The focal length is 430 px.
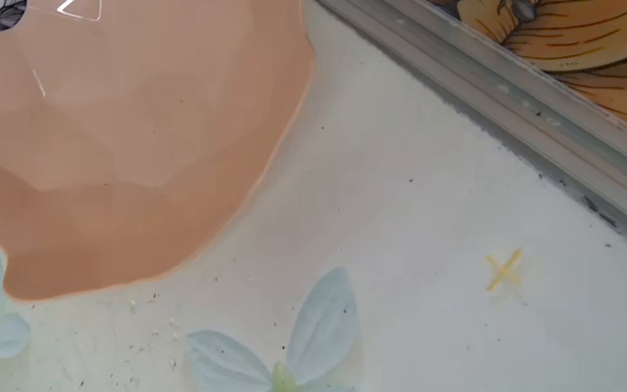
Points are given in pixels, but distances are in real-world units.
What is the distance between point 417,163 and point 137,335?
0.635ft

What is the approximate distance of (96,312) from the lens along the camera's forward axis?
0.870ft

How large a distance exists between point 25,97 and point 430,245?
0.289 metres

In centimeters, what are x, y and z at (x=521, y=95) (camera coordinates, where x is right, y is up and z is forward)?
(13.0, 5.7, 31.4)

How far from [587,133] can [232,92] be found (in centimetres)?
21.7

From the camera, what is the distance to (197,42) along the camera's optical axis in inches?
12.00

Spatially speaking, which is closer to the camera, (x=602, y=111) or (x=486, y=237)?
(x=486, y=237)

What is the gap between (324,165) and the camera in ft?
0.874

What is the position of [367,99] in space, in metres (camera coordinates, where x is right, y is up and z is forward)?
(0.029, 0.052, 0.275)

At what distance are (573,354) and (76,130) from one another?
0.324m

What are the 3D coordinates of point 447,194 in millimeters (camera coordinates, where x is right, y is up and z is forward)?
(68, -1, 246)

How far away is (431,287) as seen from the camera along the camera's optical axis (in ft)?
0.756

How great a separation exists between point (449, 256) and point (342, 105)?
10.5 cm

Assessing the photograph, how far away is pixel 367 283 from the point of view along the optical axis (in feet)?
0.779

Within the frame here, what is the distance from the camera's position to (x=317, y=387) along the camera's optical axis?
0.733 feet

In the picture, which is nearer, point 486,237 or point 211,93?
point 486,237

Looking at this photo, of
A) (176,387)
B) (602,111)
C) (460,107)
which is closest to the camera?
(176,387)

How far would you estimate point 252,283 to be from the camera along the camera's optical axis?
25.0 centimetres

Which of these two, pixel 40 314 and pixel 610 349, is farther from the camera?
pixel 40 314

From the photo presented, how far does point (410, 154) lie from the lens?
0.257m

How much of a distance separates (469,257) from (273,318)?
0.106m

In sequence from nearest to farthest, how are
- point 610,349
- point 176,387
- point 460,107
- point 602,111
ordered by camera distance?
point 610,349, point 176,387, point 460,107, point 602,111

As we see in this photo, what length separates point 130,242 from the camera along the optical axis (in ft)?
0.796
